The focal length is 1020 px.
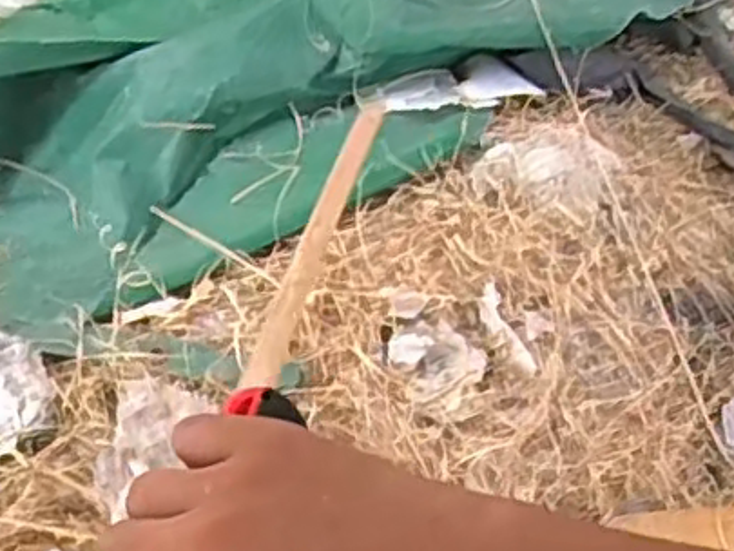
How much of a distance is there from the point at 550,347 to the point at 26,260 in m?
0.530

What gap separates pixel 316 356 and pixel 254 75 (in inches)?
14.01

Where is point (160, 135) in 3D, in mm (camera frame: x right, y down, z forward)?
(-213, -142, 1110)

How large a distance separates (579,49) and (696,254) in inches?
11.60

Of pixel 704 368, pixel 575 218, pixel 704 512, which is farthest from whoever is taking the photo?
pixel 575 218

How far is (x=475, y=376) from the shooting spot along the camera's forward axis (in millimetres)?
926

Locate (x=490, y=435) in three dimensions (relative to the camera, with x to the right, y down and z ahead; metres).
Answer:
(0.110, 0.142, 0.888)

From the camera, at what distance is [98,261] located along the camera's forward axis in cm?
102.7

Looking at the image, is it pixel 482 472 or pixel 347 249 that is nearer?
pixel 482 472

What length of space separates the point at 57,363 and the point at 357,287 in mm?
291

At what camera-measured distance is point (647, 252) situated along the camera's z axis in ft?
3.297

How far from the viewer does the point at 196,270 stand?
1020mm

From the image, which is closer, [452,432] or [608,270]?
[452,432]

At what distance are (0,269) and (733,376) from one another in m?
0.728

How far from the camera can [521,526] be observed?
0.322m

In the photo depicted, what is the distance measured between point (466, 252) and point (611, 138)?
0.875ft

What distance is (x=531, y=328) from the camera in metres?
0.949

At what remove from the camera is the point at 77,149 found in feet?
3.730

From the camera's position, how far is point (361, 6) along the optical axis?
1.191 m

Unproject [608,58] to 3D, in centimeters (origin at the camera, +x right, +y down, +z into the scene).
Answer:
(29.8, -26.2, 128.2)

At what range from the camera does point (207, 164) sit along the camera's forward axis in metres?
1.126

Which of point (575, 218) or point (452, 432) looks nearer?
point (452, 432)

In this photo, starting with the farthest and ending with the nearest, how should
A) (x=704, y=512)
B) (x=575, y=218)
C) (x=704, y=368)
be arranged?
(x=575, y=218) > (x=704, y=368) > (x=704, y=512)
